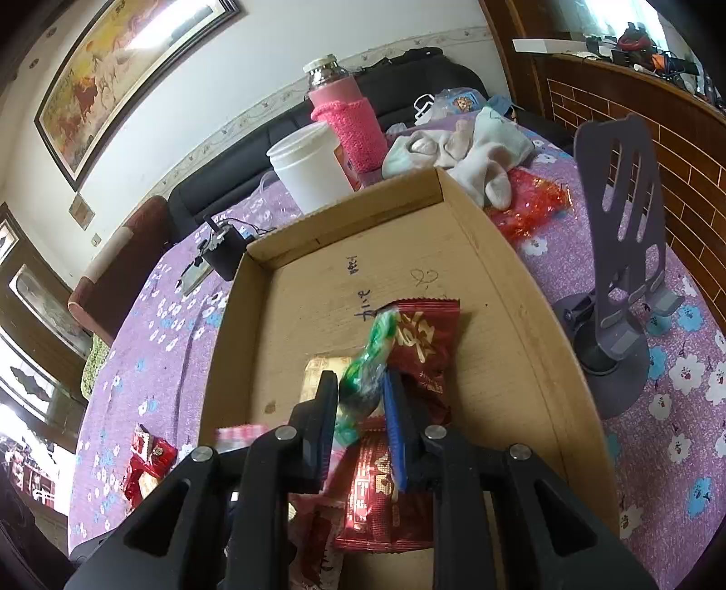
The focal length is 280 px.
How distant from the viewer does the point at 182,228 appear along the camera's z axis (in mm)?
1401

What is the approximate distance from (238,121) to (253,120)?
90 millimetres

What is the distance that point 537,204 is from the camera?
0.571ft

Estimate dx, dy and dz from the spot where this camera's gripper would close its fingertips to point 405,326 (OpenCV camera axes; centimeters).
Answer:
(2.2, -2.6, 1.2)

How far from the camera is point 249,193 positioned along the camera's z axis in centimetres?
129.9

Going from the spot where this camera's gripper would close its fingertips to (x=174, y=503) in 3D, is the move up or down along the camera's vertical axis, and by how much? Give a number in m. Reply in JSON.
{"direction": "down", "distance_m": 0.018}

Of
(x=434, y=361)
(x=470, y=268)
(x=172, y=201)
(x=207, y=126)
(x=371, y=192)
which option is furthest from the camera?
(x=172, y=201)

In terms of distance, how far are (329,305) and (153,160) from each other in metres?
1.988

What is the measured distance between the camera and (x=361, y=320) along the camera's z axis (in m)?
0.194

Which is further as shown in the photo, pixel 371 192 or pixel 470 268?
pixel 371 192

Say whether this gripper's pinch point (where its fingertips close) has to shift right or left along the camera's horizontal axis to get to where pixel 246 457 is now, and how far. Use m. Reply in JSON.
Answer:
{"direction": "left", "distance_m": 0.037}

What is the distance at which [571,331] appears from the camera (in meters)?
0.130

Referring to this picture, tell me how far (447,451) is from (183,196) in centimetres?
179.4

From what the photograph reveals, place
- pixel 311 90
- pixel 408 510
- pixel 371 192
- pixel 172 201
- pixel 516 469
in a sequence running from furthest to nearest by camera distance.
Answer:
pixel 172 201, pixel 311 90, pixel 371 192, pixel 408 510, pixel 516 469

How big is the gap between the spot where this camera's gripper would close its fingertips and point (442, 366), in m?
0.043

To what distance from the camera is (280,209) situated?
1.324 feet

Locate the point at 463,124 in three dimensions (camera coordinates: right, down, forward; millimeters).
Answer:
(105, -186, 229)

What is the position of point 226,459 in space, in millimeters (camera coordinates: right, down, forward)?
(-42, 48, 71)

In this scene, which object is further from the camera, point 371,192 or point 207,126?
point 207,126

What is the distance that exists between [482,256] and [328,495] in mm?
175

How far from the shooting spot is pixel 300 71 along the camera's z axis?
106.3 centimetres

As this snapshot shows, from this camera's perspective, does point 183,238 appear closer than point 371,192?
No

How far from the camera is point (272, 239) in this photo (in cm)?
25.9

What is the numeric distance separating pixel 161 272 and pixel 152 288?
61 mm

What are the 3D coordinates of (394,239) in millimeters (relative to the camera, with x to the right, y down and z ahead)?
(29, -56, 233)

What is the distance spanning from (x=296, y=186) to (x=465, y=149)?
19.2cm

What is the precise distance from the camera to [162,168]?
1.352m
